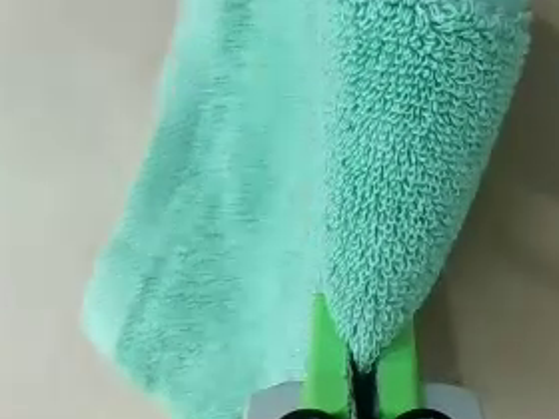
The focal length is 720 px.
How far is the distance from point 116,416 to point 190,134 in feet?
0.71

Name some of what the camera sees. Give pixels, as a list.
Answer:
- towel (324, 140)

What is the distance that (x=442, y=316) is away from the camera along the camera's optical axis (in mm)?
226

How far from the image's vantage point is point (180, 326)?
23.0 cm

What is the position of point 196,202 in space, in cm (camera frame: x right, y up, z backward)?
(-2.5, 0.2, -22.1)

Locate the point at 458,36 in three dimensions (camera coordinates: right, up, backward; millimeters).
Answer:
(32, 31, -126)

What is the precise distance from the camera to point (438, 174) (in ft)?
0.43

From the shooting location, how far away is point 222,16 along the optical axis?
0.20m

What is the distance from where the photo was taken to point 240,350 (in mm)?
216

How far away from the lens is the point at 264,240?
204 mm

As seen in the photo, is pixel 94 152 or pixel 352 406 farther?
pixel 94 152

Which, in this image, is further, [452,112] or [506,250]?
[506,250]

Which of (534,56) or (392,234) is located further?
(534,56)

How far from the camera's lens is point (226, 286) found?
0.710 feet

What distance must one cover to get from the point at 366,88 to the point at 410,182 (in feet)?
0.06

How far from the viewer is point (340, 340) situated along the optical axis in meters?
0.14

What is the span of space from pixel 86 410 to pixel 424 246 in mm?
319

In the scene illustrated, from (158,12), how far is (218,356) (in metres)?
0.15
